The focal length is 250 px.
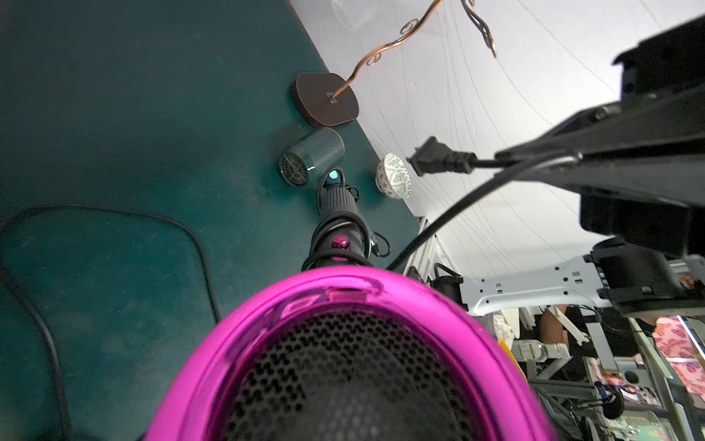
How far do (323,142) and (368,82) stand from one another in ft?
1.130

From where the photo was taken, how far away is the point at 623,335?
26.12 inches

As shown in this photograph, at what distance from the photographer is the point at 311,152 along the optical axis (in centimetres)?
40.4

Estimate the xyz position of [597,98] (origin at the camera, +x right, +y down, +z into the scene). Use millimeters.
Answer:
(501, -215, 496)

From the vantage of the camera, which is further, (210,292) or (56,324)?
(210,292)

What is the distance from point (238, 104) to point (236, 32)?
0.153 meters

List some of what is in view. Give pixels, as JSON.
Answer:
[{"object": "plug", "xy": [438, 161]}]

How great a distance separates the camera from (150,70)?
0.324 m

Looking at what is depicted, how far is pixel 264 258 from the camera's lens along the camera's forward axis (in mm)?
361

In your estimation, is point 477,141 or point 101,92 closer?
point 101,92

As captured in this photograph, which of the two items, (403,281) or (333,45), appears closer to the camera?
(403,281)

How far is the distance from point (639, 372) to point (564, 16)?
2.539 ft

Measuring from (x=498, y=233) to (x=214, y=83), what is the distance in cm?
77.2

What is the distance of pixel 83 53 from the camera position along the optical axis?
10.92 inches

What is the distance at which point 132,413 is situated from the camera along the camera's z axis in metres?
0.224

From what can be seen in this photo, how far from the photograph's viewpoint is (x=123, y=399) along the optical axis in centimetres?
22.3

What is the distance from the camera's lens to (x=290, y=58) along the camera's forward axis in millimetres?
548

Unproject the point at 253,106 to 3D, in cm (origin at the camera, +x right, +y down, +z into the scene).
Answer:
(-16.5, -17.4, 43.1)
